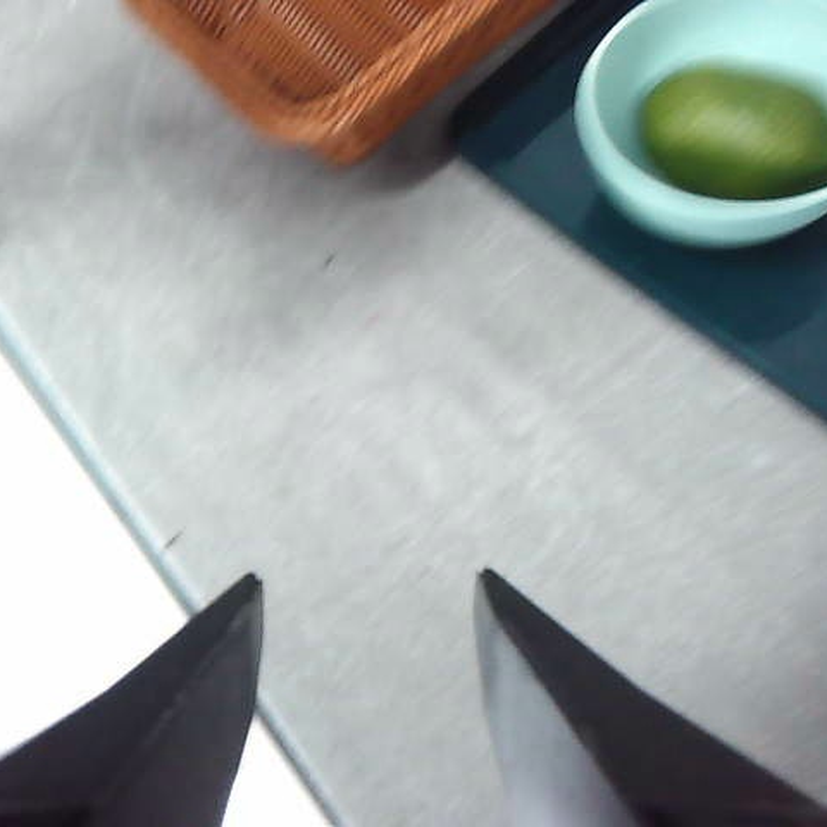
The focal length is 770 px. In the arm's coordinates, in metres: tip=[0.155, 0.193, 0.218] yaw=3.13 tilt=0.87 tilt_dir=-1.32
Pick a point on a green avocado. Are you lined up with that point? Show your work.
Green avocado: pixel (733, 133)
Going straight down, the gripper lands at: (513, 712)
Offset right in the picture ≈ 0.107 m
Offset up in the picture ≈ 0.205 m
Picture right, in the arm's axes = (cos(yaw), sin(yaw)) = (cos(3.13), sin(3.13)) = (-1.000, 0.012)
Picture up, in the arm's axes = (-sin(yaw), cos(yaw)) = (-0.012, -1.000)
Move = offset right × picture right + offset up × picture up = 0.107 × (-1.000, 0.012) + 0.205 × (-0.012, -1.000) = (-0.109, -0.204) m
Target = tip + move = (0.155, 0.193) + (-0.109, -0.204) = (0.046, -0.011) m
Distance to move = √((-0.109)² + (-0.204)²) = 0.231 m
Lined up (within 0.02 m)? 0.231 ≥ 0.02, so no
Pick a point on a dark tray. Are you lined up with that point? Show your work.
Dark tray: pixel (805, 305)
Going straight down, the gripper lands at: (513, 712)
Offset right in the picture ≈ 0.131 m
Offset up in the picture ≈ 0.156 m
Picture right, in the arm's axes = (cos(yaw), sin(yaw)) = (cos(3.13), sin(3.13)) = (-1.000, 0.012)
Picture up, in the arm's axes = (-sin(yaw), cos(yaw)) = (-0.012, -1.000)
Move = offset right × picture right + offset up × picture up = 0.131 × (-1.000, 0.012) + 0.156 × (-0.012, -1.000) = (-0.133, -0.154) m
Target = tip + move = (0.155, 0.193) + (-0.133, -0.154) = (0.022, 0.039) m
Distance to move = √((-0.133)² + (-0.154)²) = 0.203 m
Lined up (within 0.02 m)? 0.203 ≥ 0.02, so no
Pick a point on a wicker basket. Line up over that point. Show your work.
Wicker basket: pixel (326, 76)
Going straight down, the gripper lands at: (513, 712)
Offset right in the picture ≈ -0.076 m
Offset up in the picture ≈ 0.330 m
Picture right, in the arm's axes = (cos(yaw), sin(yaw)) = (cos(3.13), sin(3.13)) = (-1.000, 0.012)
Picture up, in the arm's axes = (-sin(yaw), cos(yaw)) = (-0.012, -1.000)
Move = offset right × picture right + offset up × picture up = -0.076 × (-1.000, 0.012) + 0.330 × (-0.012, -1.000) = (0.072, -0.331) m
Target = tip + move = (0.155, 0.193) + (0.072, -0.331) = (0.227, -0.138) m
Distance to move = √(0.072² + (-0.331)²) = 0.339 m
Lined up before the move (within 0.02 m)? 0.339 ≥ 0.02, so no
